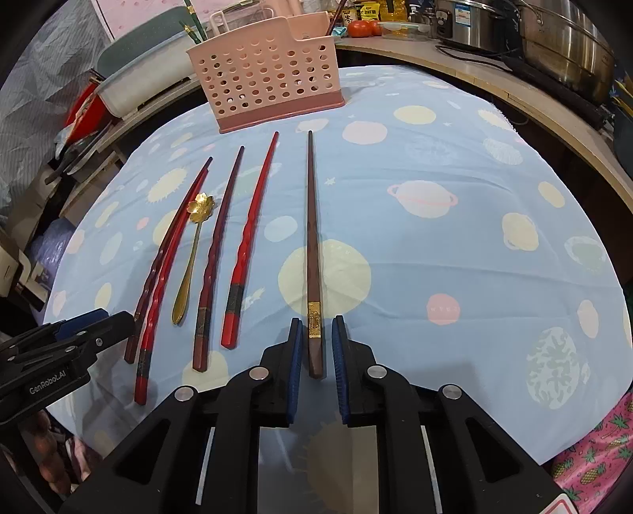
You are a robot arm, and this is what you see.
point (127,198) depth (from camera) ... 274 mm
point (304,409) depth (from camera) ... 107 mm
depth at point (172,278) ... 170 mm
